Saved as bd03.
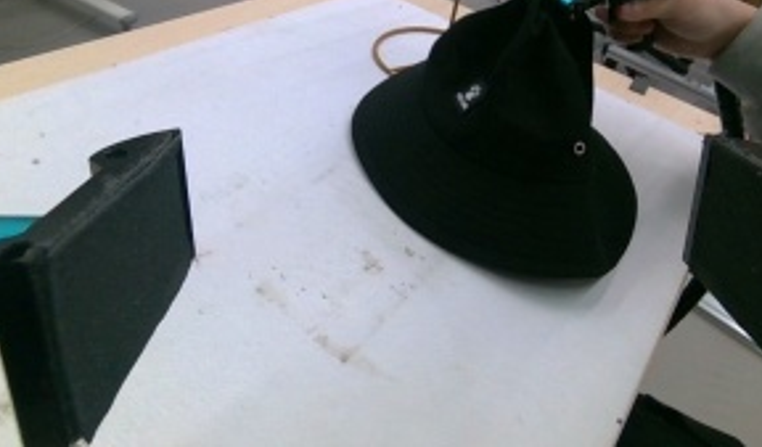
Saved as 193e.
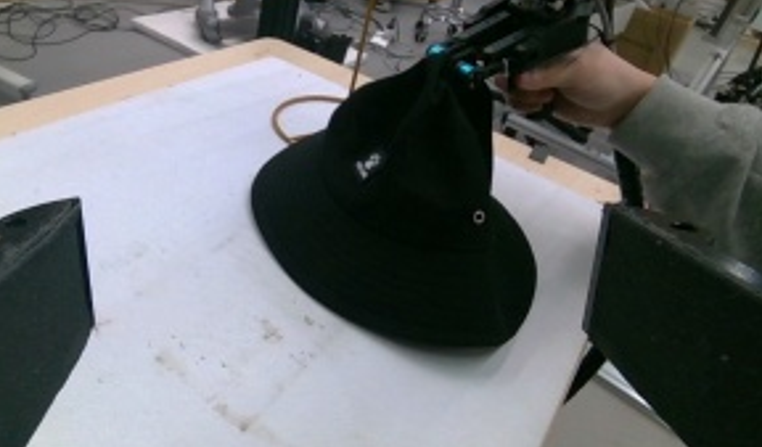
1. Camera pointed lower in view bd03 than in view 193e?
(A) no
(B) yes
B
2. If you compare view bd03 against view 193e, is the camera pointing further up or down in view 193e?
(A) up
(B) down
A
